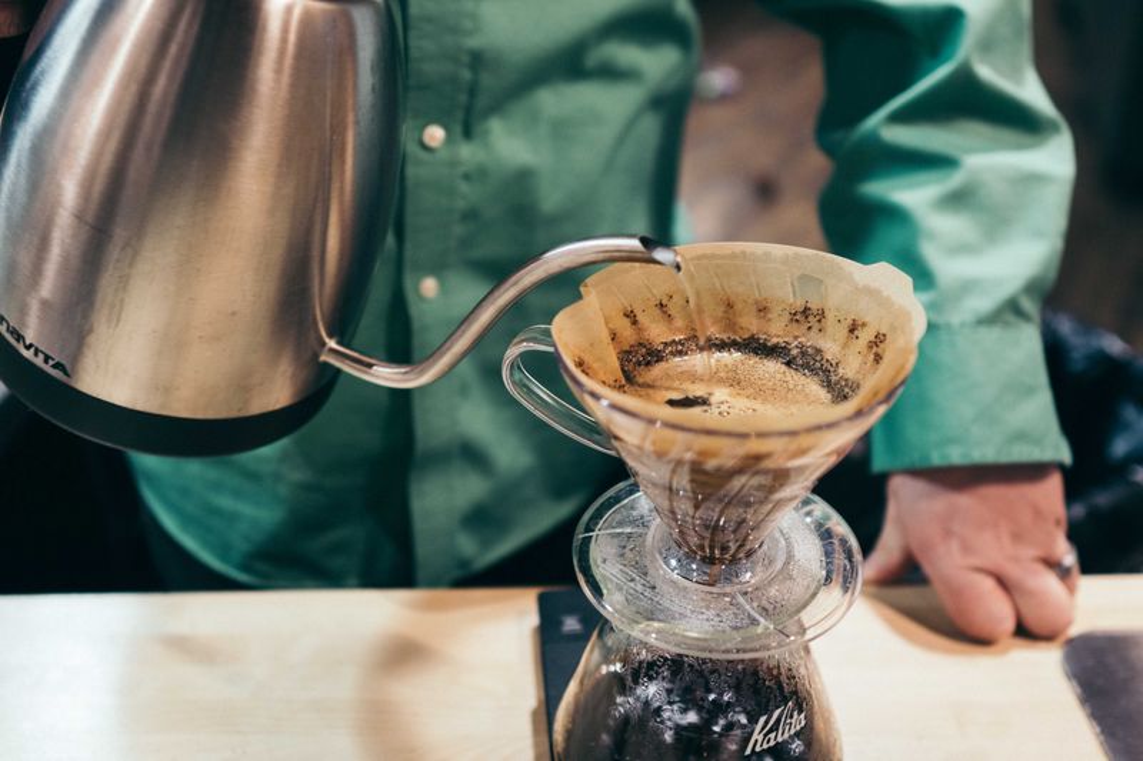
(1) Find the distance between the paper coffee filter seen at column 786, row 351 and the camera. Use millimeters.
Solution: 623
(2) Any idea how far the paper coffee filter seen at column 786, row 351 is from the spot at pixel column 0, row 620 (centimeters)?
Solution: 40.1
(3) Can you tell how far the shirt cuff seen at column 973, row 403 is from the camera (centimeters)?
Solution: 82.6
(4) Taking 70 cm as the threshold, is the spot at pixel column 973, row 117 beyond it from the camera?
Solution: Yes
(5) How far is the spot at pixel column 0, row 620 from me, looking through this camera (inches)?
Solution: 30.8
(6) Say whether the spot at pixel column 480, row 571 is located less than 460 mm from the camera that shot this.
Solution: No
